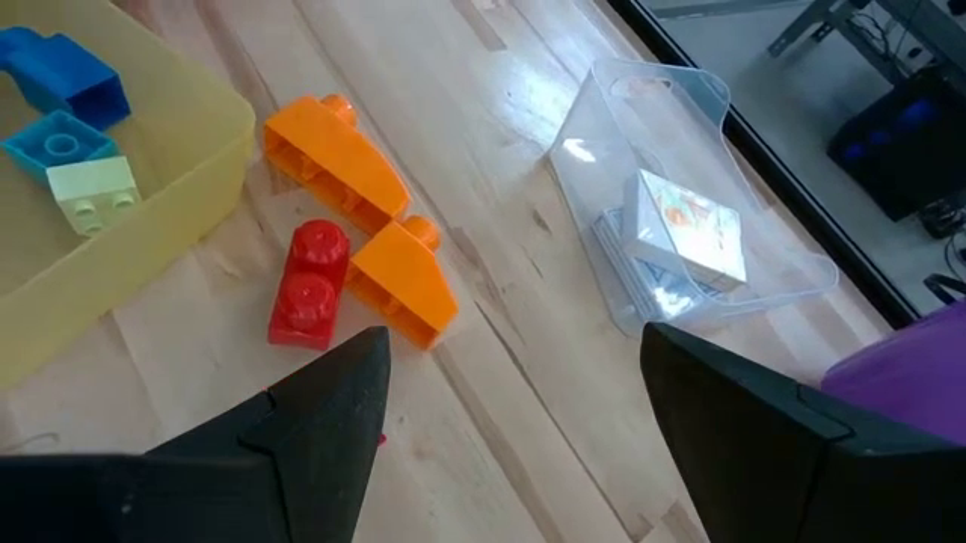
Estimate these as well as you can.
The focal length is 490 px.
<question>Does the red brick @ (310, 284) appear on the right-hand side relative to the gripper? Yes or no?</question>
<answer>no</answer>
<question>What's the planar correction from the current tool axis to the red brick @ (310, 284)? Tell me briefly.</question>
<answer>Go 0.094 metres left and 0.036 metres down.</answer>
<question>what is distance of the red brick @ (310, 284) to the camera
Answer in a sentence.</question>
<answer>Along the camera's viewing axis, the red brick @ (310, 284) is 0.240 metres out.</answer>
